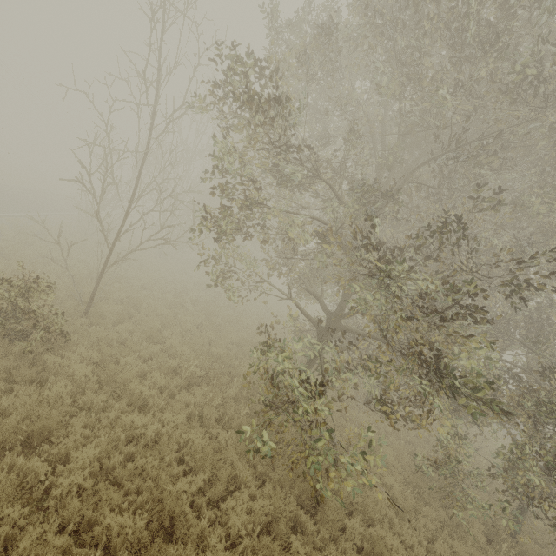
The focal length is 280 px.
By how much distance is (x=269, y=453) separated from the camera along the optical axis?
5711 mm

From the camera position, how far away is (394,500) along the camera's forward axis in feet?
25.6

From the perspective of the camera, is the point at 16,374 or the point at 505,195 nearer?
the point at 16,374

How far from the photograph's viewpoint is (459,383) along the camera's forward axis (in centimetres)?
546

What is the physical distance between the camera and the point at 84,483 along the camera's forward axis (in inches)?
192

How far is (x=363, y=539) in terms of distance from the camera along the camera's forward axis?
6.36 m

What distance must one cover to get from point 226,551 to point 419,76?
10995mm

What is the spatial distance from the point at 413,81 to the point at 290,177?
3711mm

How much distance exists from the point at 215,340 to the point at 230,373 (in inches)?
89.2

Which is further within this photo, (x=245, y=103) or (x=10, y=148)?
(x=10, y=148)

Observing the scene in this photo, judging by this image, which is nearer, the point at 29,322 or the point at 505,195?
the point at 29,322

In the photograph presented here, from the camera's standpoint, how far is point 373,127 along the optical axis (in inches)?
357

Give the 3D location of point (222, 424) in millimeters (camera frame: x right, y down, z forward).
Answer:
(-1620, 4299, 8164)

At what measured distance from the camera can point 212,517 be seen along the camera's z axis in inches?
215

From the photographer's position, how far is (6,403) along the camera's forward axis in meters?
5.87

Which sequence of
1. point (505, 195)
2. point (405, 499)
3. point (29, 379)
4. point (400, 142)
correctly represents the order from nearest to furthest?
point (29, 379), point (405, 499), point (400, 142), point (505, 195)

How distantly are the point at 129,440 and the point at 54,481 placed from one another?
5.03ft

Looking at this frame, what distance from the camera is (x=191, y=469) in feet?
21.3

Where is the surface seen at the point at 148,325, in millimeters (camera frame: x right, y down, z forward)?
(-5348, 1963, 11523)

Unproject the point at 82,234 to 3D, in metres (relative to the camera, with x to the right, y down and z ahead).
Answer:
(-14.67, -3.23, 20.91)

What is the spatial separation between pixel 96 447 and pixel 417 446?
1120 centimetres

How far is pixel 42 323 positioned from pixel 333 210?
871cm

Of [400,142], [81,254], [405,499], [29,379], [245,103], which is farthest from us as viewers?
[81,254]
